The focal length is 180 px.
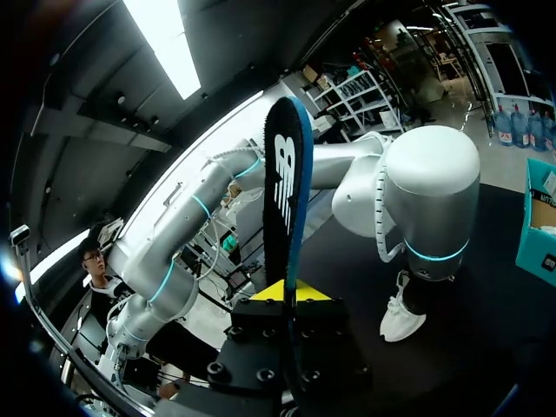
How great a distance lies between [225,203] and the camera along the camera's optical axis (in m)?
4.361

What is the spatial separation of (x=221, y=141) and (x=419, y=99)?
5295mm

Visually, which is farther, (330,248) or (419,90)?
(419,90)

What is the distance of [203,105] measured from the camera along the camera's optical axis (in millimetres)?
3770

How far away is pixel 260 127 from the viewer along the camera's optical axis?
441.7 cm

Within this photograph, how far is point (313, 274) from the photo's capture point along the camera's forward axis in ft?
2.422

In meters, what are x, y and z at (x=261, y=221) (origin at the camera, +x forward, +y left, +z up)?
(1.649, 0.272, -0.074)

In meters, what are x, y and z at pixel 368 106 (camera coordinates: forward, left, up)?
(3.143, -1.655, 2.285)

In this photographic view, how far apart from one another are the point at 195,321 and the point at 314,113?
231.98 inches

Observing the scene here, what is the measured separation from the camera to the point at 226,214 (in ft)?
14.126

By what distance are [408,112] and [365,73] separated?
105.3 cm

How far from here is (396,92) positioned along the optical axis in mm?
2359

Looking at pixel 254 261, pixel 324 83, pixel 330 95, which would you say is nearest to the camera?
pixel 254 261

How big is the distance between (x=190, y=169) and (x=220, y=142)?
3.486 feet

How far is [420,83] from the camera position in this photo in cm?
282.5

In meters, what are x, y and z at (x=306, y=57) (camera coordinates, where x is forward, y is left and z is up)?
(3.483, -0.401, 4.100)

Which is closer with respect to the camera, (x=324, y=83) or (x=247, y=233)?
(x=247, y=233)

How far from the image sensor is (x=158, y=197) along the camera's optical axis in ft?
13.215

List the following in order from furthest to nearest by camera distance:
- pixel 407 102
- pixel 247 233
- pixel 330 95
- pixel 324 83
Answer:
pixel 330 95
pixel 324 83
pixel 407 102
pixel 247 233

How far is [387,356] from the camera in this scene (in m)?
0.304

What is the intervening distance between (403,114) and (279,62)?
142.45 inches

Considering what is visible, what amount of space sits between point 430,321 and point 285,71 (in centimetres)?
557.7

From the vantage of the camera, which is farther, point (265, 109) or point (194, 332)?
point (265, 109)
